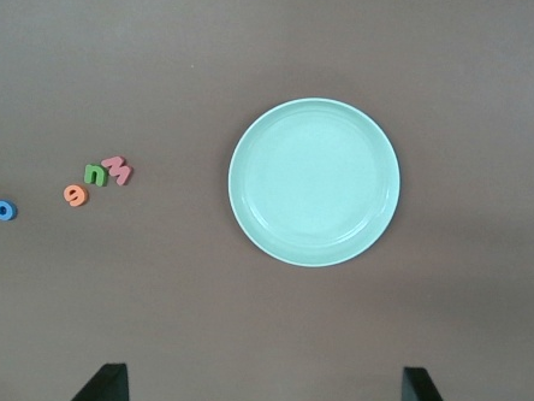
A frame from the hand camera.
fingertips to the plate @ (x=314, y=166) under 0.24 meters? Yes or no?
No
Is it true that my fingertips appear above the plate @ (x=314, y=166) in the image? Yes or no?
No
